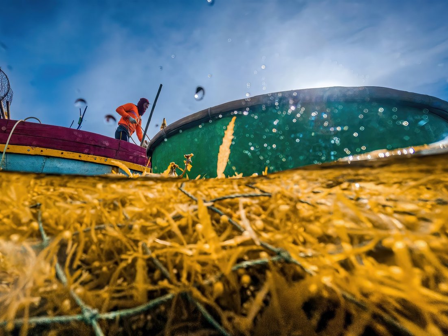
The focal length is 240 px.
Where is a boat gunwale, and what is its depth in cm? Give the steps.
Position in the image: (320, 97)
Edge pixels: (150, 140), (447, 102)
Apparent size = sqrt((447 - 150)^2 + (140 - 102)^2) = 299 px
Real size ≈ 183.0 cm
Distance = focal length * real size / apparent size = 240 * 183.0 / 299 = 146.9 cm
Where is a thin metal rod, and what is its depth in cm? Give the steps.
Position in the image: (151, 114)
Edge pixels: (141, 146), (161, 84)
Apparent size = sqrt((161 - 141)^2 + (146 - 84)^2) = 65 px
Real size ≈ 103.6 cm
Distance = focal length * real size / apparent size = 240 * 103.6 / 65 = 382.5 cm
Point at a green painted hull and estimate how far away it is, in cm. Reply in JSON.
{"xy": [302, 128], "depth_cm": 151.7}
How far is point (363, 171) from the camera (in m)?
0.636
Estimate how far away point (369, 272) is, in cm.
53.3
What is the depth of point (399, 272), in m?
0.528
